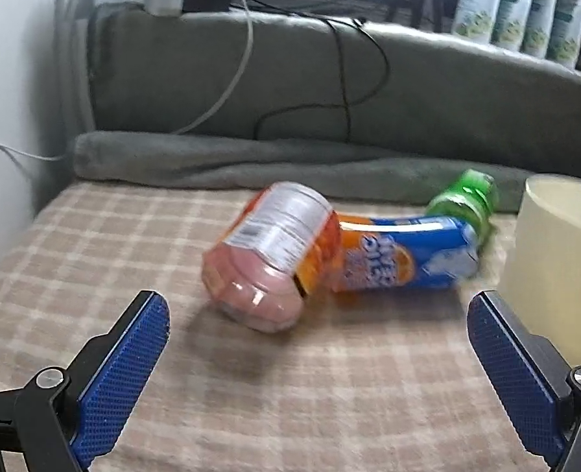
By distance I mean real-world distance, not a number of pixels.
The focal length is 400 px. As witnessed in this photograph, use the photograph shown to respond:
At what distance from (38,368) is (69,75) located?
14.66 inches

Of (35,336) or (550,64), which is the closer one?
(35,336)

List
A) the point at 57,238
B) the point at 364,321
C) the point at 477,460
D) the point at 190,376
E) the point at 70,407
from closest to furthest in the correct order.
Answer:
the point at 70,407, the point at 477,460, the point at 190,376, the point at 364,321, the point at 57,238

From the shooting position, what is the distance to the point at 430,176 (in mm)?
450

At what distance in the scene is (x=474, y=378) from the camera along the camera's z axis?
26.2 centimetres

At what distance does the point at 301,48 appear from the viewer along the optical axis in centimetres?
41.1

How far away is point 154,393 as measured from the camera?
0.776ft

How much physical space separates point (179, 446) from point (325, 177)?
1.069 feet

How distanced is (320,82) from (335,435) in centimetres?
36.5

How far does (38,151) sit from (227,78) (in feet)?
0.864

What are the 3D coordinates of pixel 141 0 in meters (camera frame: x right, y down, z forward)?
(-0.188, -0.277, 0.399)

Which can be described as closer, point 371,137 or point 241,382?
point 241,382

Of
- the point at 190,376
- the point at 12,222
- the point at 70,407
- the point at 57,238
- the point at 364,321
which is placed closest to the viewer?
the point at 70,407

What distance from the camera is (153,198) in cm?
42.8

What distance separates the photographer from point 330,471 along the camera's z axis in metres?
0.204

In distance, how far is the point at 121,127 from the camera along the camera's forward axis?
47.2 cm

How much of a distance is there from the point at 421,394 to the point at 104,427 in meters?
0.228

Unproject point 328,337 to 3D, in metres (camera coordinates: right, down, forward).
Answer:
(0.028, 0.077, 0.295)

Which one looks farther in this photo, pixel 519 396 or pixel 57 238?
pixel 57 238

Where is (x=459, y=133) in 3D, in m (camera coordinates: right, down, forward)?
(0.213, -0.126, 0.460)

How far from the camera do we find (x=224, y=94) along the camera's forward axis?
16.84 inches

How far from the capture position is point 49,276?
30.8cm

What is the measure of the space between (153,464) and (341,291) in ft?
0.682
